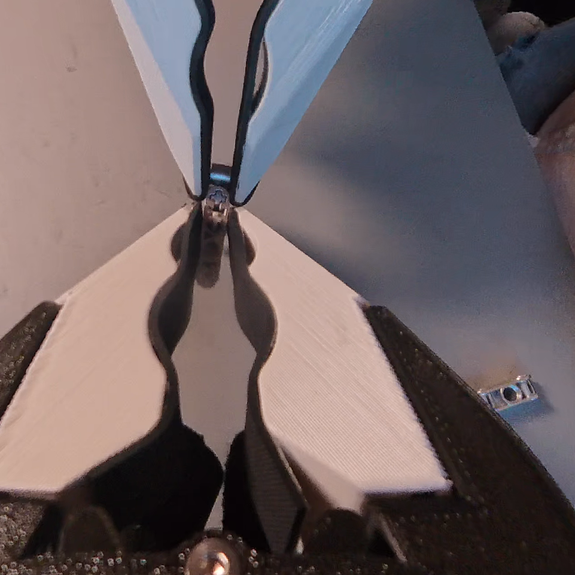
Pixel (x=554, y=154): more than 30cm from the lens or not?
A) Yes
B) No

B) No

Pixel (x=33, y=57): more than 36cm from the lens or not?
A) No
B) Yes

A) No

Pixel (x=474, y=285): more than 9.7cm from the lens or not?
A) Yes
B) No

A) Yes

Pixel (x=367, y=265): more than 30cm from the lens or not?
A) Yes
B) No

B) No

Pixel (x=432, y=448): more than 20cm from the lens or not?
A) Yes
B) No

B) No

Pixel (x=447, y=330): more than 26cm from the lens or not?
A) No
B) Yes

A) No

